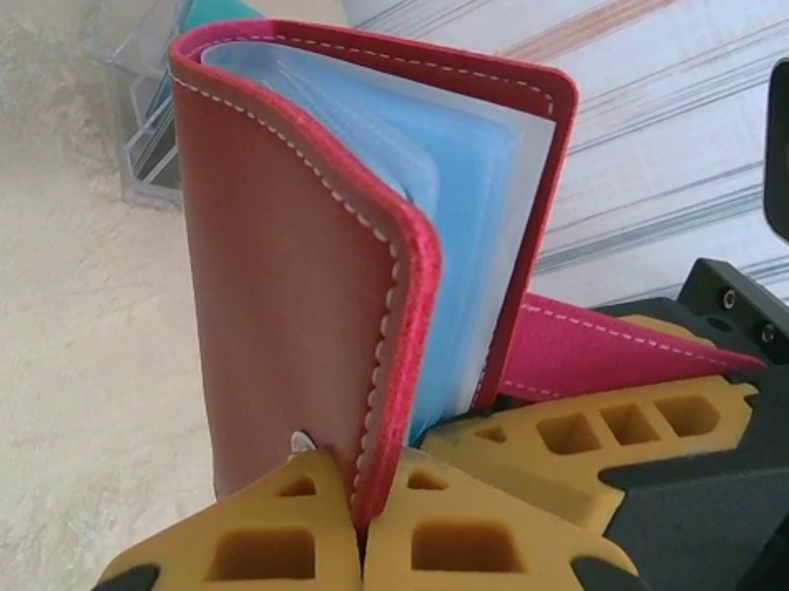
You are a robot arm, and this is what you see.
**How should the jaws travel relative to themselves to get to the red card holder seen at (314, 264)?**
left: 0.6 cm; up: 3.5 cm; forward: 0.3 cm

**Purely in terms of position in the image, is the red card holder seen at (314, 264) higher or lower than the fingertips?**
higher

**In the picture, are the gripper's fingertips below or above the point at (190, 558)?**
above

